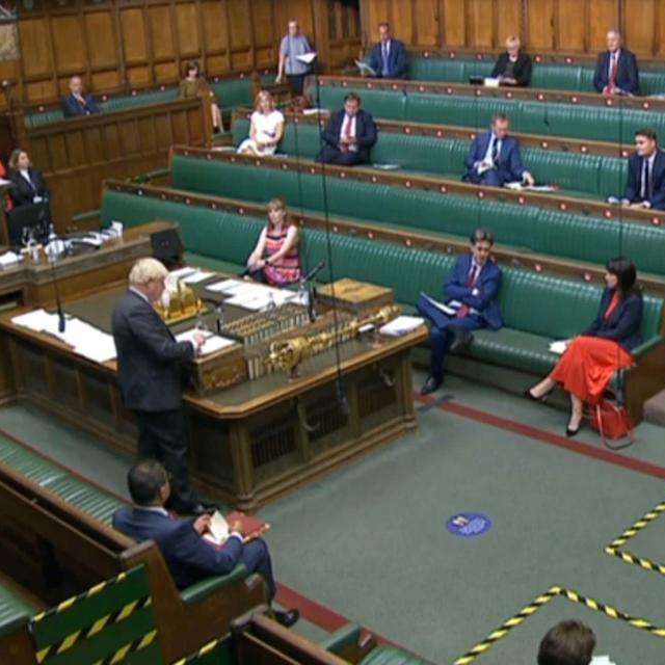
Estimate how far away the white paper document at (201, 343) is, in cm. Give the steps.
Endpoints: (175, 336), (236, 341)
Actual size ≈ 34.5 cm
Size in the image = √((236 − 175)² + (341 − 336)²) = 61 px
Focal length ≈ 1170 px
Distance = focal length × actual size ÷ size in the image = 1170 × 34.5 ÷ 61 = 661.7 cm
